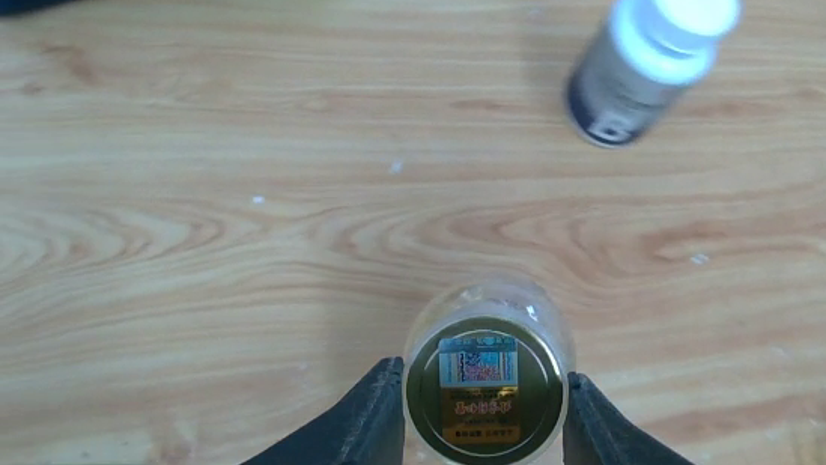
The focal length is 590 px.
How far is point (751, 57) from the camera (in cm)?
35.7
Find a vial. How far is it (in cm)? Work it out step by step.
Pixel: (653, 48)
Opposite edges: (611, 11), (686, 87)
Apparent size = sqrt((686 - 611)^2 + (87 - 11)^2) = 107 px
Real size ≈ 4.7 cm
Distance from the camera = focal length * real size / apparent size = 590 * 4.7 / 107 = 25.9 cm
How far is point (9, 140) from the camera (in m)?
0.241
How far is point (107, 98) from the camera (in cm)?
25.4
